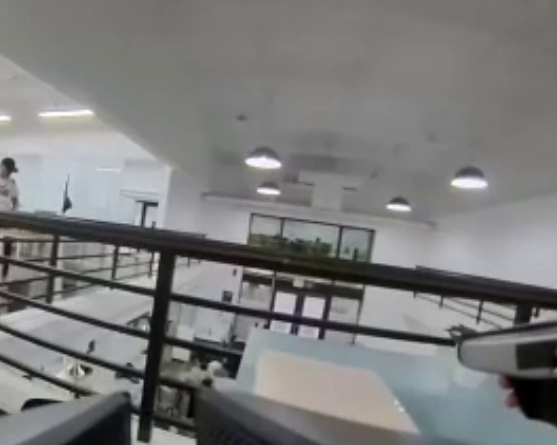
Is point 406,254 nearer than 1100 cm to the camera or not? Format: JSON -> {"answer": true}
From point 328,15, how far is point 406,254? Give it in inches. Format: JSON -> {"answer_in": 197.5}
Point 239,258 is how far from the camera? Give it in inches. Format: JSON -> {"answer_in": 42.8}
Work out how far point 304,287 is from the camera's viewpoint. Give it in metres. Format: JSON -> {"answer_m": 7.564}
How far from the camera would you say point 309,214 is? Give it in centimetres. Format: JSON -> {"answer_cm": 689.3}
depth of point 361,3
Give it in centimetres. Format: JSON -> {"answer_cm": 281.0}
